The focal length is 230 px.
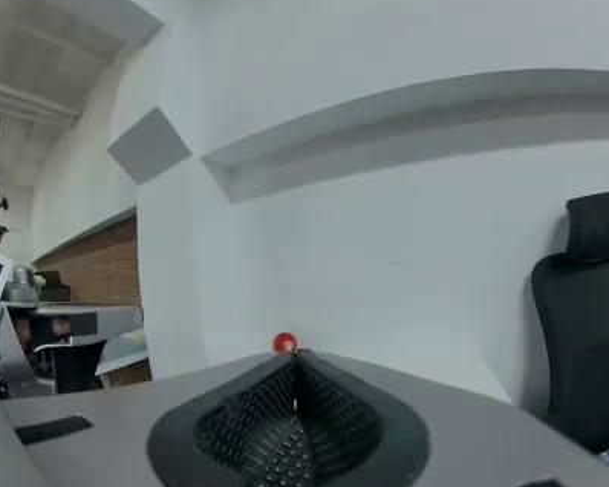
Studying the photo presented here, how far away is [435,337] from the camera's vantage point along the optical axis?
0.631m

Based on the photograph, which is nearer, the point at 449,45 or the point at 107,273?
the point at 449,45

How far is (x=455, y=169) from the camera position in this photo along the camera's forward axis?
62.1 centimetres

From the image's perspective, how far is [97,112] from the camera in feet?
4.794

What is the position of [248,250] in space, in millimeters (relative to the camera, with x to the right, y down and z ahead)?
(-222, 28, 901)

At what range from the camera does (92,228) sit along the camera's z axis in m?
1.358

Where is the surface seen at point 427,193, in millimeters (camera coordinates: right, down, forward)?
(378, -149, 656)

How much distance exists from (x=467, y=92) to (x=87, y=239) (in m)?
2.766

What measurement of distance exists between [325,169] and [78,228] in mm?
2068

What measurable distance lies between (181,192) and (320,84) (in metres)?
0.621

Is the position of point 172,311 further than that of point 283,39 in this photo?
Yes

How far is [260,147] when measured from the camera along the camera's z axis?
2.641ft

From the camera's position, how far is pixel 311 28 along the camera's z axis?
61.7cm

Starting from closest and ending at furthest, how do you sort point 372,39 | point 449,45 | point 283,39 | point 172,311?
point 449,45
point 372,39
point 283,39
point 172,311

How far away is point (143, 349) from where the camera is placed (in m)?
1.063

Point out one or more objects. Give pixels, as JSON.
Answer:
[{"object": "keyboard", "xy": [276, 477]}]

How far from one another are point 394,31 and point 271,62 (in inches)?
16.44

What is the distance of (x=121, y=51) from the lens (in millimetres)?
1436
